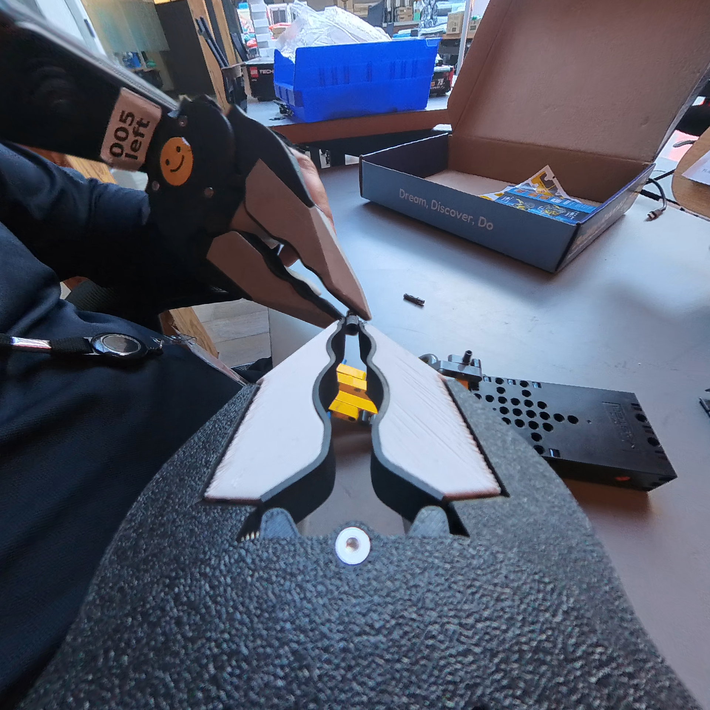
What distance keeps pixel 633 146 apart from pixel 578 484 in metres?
0.476

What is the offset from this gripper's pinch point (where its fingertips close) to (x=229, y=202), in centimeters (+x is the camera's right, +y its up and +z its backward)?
(-7.2, 7.4, -1.9)

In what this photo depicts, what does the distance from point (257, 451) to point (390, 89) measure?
757mm

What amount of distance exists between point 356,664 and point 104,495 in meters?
0.176

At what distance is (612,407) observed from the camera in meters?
0.190

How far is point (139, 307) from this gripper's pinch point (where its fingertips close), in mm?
351

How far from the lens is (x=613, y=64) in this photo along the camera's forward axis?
40.2cm

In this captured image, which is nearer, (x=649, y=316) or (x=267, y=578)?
(x=267, y=578)

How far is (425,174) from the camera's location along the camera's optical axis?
55.6cm

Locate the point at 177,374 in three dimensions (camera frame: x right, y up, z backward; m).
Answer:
(-0.136, -0.015, -0.228)

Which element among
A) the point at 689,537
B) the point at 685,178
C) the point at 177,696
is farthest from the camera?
the point at 685,178

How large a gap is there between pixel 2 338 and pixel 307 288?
17.4 centimetres

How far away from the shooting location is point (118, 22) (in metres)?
3.975

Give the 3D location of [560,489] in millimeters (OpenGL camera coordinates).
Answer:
(45, -29, -65)

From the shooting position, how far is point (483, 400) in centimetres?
19.8

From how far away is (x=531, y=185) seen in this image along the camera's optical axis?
1.579ft

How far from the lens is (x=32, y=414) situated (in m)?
0.155

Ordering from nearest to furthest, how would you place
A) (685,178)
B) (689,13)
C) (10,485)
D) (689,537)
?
(10,485) → (689,537) → (685,178) → (689,13)

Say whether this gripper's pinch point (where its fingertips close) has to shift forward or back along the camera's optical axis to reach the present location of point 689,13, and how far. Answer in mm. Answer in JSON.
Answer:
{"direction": "forward", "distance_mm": 199}

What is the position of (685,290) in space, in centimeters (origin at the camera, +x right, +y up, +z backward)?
(33.5, 6.5, -30.2)

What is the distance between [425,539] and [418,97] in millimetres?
804

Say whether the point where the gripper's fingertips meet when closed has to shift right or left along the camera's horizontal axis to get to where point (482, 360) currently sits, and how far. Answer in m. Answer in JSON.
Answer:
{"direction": "right", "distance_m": 0.109}

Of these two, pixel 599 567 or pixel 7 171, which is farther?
pixel 7 171

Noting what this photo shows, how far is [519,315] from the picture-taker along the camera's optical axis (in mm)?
290

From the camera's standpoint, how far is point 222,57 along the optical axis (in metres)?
2.656

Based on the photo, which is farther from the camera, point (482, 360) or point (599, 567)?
point (482, 360)

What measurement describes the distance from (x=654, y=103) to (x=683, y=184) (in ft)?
0.540
